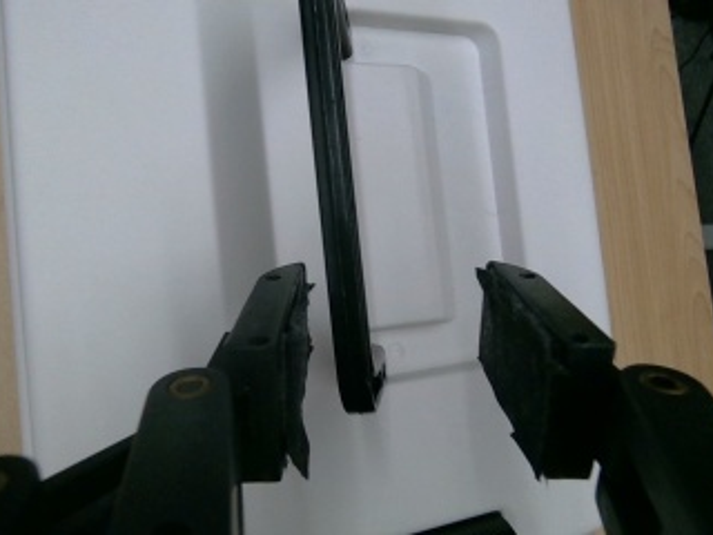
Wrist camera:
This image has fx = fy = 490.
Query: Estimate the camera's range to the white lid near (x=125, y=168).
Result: about 4.5 inches
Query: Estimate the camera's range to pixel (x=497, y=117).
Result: about 6.3 inches
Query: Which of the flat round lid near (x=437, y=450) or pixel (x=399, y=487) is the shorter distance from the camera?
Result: I don't see the flat round lid anywhere in the frame.
